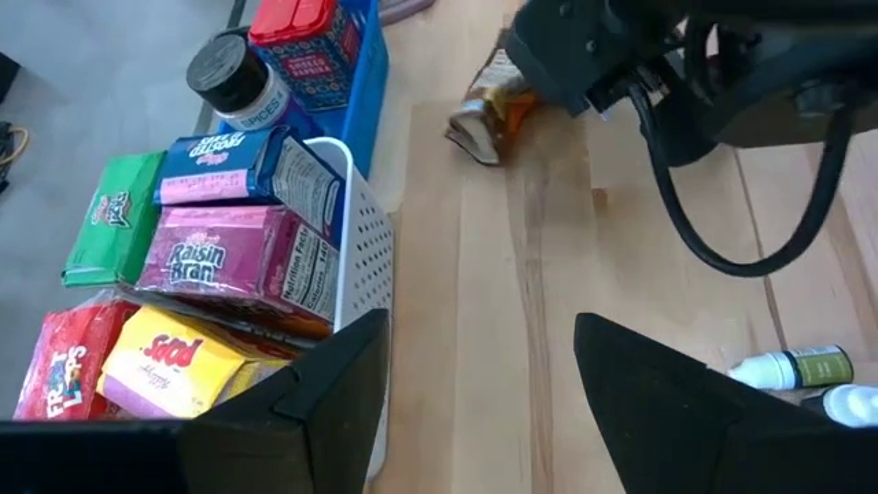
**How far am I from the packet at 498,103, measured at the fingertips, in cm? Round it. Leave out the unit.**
22

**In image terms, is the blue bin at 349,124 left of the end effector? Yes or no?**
Yes.

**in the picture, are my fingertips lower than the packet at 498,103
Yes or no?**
Yes.

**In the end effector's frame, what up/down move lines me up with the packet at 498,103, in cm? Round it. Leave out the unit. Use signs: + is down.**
-5

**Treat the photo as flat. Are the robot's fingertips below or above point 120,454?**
Above.

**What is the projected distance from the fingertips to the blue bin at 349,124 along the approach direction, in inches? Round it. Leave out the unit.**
8

